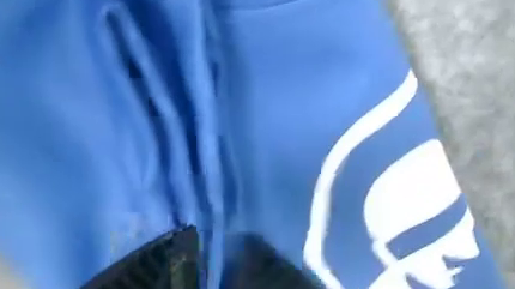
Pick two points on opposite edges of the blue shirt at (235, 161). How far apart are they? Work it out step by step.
Real size ≈ 12.9 cm
Endpoints: (15, 259), (417, 82)
Size in the image = √((417 − 15)² + (259 − 82)²) = 439 px
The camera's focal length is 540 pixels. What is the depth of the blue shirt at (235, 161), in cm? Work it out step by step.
Depth = focal length × real size ÷ size in the image = 540 × 12.9 ÷ 439 = 15.9 cm
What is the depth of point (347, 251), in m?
0.167
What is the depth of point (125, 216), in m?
0.157
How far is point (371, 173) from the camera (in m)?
0.159
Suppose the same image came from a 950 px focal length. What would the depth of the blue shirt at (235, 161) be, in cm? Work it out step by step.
Depth = focal length × real size ÷ size in the image = 950 × 12.9 ÷ 439 = 27.9 cm
